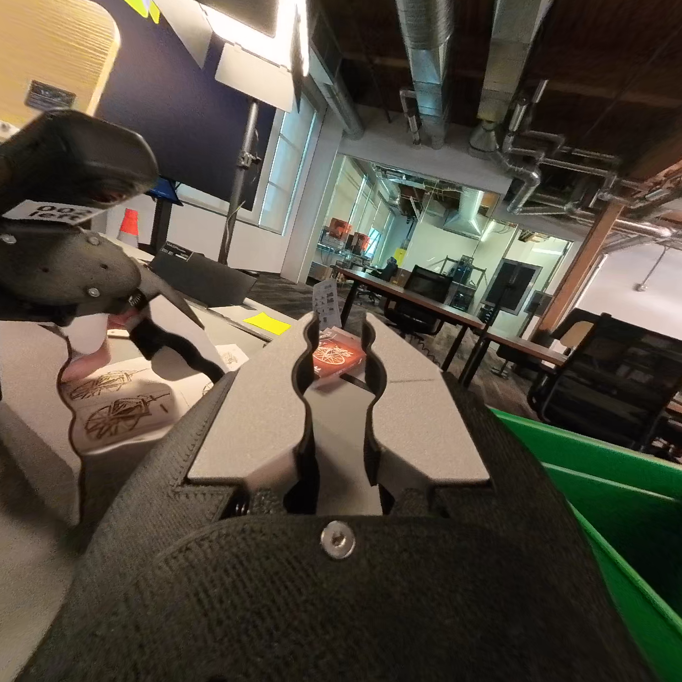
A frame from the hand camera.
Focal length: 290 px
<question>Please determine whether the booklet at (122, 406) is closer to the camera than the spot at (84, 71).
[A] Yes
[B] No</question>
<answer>A</answer>
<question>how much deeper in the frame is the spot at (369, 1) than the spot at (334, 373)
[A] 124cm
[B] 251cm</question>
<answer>B</answer>
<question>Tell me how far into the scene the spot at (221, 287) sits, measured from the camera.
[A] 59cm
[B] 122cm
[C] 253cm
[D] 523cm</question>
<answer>A</answer>
